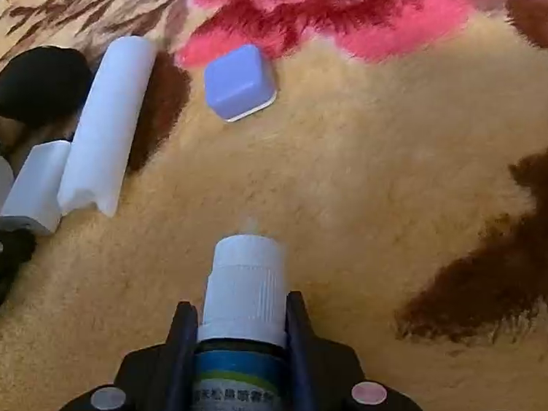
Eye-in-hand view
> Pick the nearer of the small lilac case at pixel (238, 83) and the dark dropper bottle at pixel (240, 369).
the dark dropper bottle
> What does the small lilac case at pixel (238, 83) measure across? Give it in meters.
roughly 0.035 m
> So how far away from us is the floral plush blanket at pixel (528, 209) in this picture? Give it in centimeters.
roughly 10.6 cm
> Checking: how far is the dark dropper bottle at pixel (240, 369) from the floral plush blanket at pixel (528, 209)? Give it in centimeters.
roughly 8.8 cm
